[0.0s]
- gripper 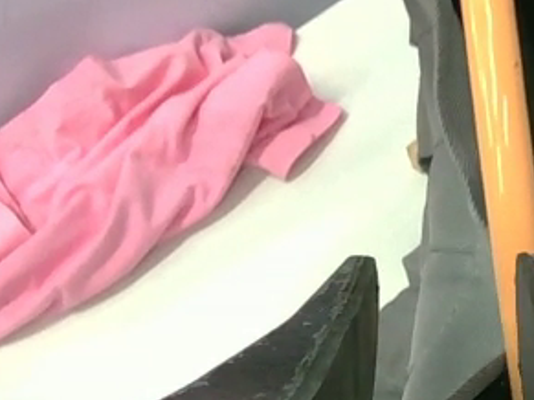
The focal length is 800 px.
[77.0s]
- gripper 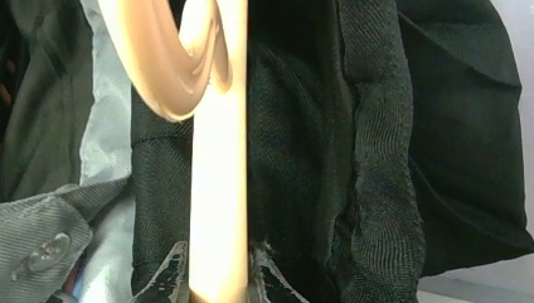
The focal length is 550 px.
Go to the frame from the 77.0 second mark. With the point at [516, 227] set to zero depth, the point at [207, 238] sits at -11.0cm.
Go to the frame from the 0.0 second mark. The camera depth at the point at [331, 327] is 10.6cm.
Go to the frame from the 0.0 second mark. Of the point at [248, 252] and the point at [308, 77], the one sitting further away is the point at [308, 77].
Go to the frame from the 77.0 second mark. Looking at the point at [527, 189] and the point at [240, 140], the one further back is the point at [527, 189].
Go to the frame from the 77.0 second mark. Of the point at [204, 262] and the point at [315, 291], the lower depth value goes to the point at [204, 262].
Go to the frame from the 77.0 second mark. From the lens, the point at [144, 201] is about 16.7cm away.
